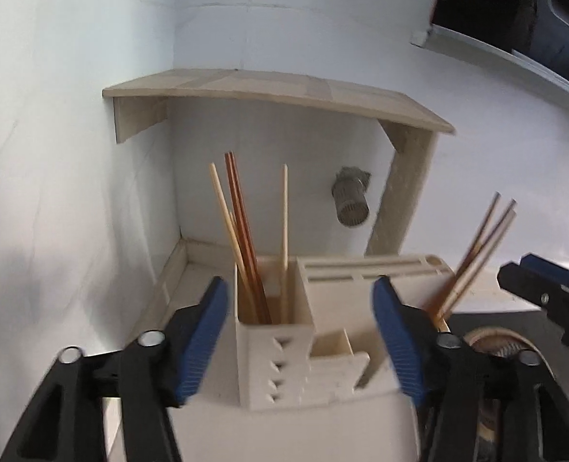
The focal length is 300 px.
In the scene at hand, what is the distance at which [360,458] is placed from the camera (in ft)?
0.803

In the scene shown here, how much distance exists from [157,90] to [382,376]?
1.122 ft

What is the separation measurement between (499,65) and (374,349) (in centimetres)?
31.7

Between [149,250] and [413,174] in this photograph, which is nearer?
[413,174]

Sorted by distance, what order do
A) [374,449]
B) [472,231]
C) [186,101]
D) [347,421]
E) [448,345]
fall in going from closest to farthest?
1. [448,345]
2. [374,449]
3. [347,421]
4. [186,101]
5. [472,231]

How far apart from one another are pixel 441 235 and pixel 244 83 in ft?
1.220

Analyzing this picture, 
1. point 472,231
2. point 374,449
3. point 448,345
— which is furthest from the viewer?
point 472,231

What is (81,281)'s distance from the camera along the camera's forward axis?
21.5 centimetres

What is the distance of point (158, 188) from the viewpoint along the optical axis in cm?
35.8

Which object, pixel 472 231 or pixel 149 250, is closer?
pixel 149 250

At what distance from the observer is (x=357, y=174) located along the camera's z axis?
37.4 cm

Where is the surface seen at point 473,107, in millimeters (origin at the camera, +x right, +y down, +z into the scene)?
(244, -156, 301)

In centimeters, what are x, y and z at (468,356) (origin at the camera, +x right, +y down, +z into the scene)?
(4.9, 3.5, 6.4)

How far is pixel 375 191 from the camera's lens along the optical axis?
38.9 centimetres

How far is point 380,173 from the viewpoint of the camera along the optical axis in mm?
373

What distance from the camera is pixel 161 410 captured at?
5.4 cm

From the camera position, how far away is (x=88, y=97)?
0.594ft

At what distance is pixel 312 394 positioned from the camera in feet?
0.904

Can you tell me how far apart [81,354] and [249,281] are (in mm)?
189

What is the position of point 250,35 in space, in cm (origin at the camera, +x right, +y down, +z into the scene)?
(-4.2, -22.1, 28.4)

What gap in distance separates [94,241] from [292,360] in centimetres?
20.4

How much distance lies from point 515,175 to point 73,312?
577 mm

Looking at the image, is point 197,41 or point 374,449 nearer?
point 374,449
